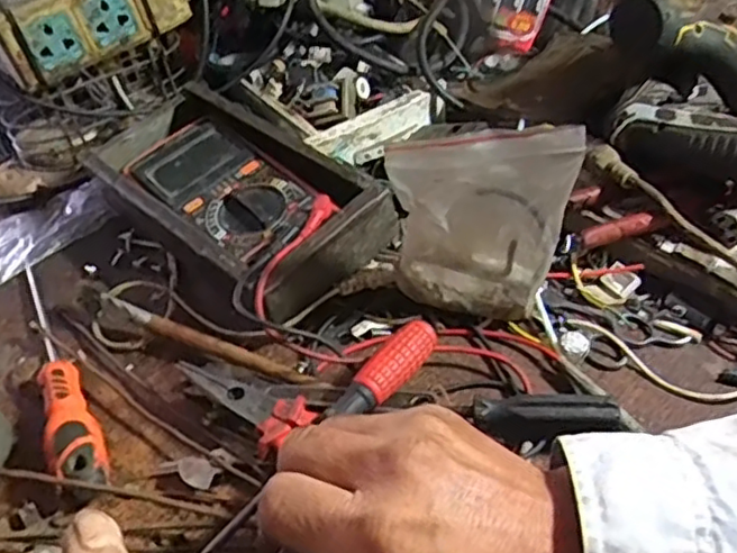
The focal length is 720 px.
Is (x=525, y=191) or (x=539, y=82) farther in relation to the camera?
(x=539, y=82)

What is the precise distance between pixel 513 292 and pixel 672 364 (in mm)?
105

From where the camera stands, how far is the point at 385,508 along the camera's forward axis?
0.24 m

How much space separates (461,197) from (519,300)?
0.08 metres

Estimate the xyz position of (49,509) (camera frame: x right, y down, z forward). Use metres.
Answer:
(-0.160, 0.117, 0.375)

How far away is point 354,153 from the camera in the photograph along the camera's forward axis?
558 mm

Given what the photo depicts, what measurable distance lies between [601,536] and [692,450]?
6.3 centimetres

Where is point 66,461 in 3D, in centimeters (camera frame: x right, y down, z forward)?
(-15.0, 9.2, 37.1)

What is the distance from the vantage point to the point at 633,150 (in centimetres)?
46.8

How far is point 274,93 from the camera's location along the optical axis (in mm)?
602

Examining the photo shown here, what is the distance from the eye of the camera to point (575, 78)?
1.816ft

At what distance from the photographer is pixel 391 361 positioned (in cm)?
38.6

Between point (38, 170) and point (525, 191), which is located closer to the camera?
point (525, 191)

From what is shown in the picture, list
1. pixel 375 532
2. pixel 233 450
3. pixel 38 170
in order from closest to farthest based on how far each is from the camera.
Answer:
pixel 375 532 < pixel 233 450 < pixel 38 170

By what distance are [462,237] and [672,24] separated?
0.21m

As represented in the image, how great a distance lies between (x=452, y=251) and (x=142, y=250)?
0.23 meters

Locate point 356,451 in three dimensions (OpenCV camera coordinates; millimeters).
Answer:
(-4, 64, 265)

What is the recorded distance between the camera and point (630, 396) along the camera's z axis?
0.41 metres

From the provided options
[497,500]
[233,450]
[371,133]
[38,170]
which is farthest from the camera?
[38,170]

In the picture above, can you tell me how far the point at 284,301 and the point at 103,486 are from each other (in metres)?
0.13

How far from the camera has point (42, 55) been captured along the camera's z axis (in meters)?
0.52

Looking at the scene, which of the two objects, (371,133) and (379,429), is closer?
(379,429)

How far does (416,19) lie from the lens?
0.59 meters
